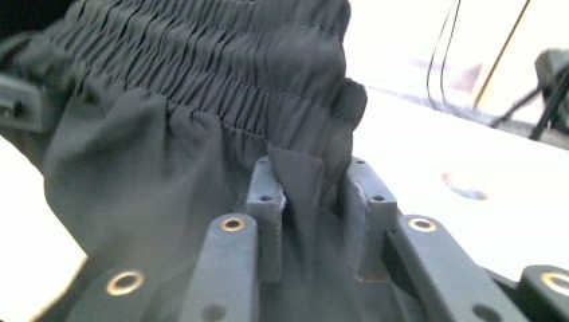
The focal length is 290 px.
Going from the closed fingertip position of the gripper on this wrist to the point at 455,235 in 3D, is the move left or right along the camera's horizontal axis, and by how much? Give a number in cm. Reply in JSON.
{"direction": "right", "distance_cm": 13.1}

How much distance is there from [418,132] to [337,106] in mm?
262

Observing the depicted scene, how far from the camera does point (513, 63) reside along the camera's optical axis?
119.5 centimetres

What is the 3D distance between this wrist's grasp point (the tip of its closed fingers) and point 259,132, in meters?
0.034

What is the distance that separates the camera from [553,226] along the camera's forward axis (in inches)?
9.34

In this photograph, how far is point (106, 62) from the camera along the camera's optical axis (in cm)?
15.3

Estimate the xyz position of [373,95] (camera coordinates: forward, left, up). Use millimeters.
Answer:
(378, -116, 84)

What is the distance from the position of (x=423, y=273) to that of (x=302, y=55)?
6.8 centimetres

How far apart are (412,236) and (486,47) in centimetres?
148.8

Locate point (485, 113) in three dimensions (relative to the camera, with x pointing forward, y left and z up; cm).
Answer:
(131.5, -91.4, 21.5)

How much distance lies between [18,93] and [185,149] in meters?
0.069

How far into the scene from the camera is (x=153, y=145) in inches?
5.53

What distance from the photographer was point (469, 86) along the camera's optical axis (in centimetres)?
135.0

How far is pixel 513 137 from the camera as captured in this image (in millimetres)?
309

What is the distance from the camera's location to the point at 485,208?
0.827 ft

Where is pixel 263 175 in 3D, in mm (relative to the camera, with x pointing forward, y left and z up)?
(93, 6, -5)

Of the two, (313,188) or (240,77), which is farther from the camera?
(240,77)

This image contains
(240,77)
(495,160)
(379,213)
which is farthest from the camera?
(495,160)

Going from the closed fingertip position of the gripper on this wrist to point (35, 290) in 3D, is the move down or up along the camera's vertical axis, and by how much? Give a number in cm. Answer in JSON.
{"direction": "down", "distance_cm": 9.4}

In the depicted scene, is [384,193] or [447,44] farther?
[447,44]

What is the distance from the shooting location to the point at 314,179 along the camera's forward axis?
3.49 inches

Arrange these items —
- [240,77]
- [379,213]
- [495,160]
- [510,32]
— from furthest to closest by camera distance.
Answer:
1. [510,32]
2. [495,160]
3. [240,77]
4. [379,213]

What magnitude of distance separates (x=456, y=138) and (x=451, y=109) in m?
1.214

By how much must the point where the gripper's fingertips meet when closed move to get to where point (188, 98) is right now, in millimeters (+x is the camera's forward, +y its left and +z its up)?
(32, 56, 37)

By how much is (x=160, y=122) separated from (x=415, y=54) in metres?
1.491

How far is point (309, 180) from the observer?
0.291ft

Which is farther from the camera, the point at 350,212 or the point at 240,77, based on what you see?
the point at 240,77
